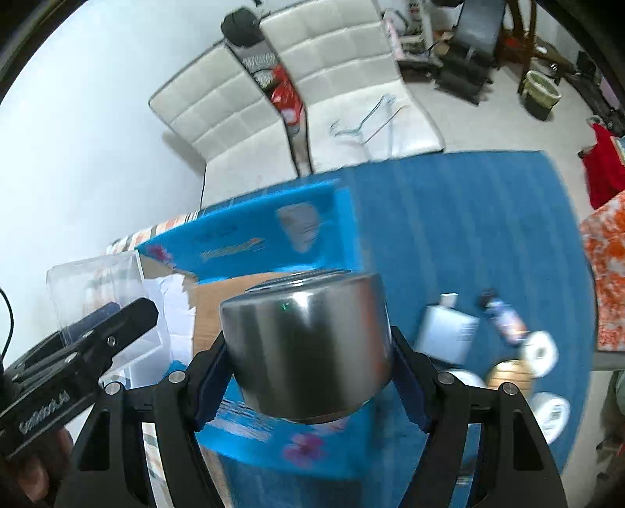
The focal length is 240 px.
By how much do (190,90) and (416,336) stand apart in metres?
1.001

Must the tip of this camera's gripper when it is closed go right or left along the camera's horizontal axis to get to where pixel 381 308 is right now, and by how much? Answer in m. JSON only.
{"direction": "right", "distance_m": 0.027}

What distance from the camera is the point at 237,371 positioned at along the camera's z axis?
0.303ft

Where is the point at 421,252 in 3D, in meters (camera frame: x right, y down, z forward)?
(0.127, -0.016, 0.253)

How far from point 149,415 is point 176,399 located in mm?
17

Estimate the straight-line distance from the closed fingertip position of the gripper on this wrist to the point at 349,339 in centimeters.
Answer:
5.1

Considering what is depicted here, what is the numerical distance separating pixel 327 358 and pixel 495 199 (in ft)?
0.971

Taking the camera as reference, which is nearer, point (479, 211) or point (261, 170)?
point (479, 211)

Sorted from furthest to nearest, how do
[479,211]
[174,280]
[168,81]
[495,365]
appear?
[168,81], [174,280], [479,211], [495,365]

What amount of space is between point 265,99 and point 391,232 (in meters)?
0.800

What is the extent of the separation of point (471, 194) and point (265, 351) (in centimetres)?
29.6

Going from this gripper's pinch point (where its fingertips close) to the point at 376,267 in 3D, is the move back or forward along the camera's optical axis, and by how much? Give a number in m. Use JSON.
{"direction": "forward", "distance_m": 0.138}

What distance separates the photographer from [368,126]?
0.656 metres

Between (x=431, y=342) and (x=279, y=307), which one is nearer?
(x=279, y=307)

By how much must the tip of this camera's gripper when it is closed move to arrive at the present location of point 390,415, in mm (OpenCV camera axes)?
(87, 125, 88)

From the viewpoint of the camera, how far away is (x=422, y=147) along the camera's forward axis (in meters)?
0.575

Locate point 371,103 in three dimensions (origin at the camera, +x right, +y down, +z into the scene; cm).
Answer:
(21.6, -56.4, 68.0)

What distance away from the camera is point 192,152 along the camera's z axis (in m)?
1.008

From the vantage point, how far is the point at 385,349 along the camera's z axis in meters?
0.091

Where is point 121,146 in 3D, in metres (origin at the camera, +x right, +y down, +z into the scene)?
(-0.701, -0.448, 0.617)

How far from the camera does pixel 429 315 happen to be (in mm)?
228

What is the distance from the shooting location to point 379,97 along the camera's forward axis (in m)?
0.677

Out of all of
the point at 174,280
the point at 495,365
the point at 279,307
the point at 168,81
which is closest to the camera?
the point at 279,307

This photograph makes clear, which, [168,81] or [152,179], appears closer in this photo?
[168,81]

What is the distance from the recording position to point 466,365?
0.205 m

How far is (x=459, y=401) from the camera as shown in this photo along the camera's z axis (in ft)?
0.198

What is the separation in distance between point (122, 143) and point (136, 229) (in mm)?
351
